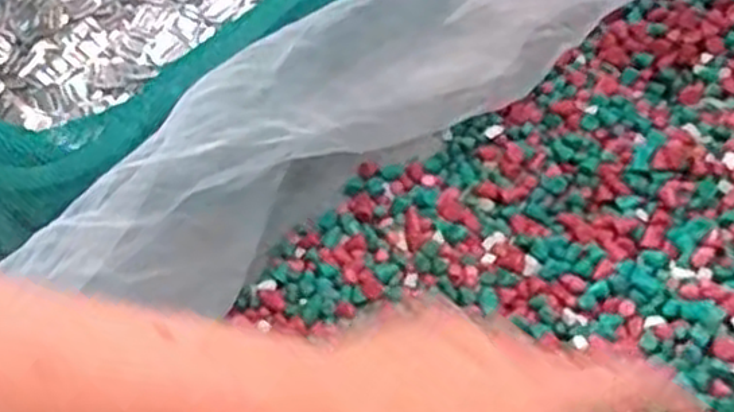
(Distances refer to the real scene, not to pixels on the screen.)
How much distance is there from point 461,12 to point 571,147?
0.458ft

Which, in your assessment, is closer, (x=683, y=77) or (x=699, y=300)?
(x=699, y=300)

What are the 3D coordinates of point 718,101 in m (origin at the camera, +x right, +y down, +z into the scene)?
(0.269, -0.084, 0.775)

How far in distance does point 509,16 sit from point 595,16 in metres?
0.080

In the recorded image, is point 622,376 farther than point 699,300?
No

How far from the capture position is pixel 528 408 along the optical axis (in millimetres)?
334

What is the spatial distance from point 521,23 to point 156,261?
362mm

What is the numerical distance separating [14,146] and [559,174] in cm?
42.0

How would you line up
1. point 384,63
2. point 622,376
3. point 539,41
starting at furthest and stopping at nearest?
point 539,41
point 384,63
point 622,376

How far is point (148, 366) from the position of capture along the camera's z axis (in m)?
0.293

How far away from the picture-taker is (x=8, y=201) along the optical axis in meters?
0.548

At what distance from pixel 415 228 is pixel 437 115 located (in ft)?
0.299

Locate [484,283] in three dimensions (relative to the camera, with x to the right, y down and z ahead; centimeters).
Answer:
(7.9, 5.4, 68.1)

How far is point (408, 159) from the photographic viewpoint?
0.758 m

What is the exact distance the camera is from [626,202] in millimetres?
732

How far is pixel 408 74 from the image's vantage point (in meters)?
0.675

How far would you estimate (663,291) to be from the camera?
26.79 inches

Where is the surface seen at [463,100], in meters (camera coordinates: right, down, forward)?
(0.069, -0.079, 0.698)

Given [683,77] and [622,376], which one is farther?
[683,77]

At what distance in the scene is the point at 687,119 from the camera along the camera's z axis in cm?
76.9

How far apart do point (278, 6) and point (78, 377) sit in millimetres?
421

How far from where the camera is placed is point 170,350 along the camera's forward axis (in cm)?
29.7

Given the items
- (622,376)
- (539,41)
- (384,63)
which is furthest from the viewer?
(539,41)
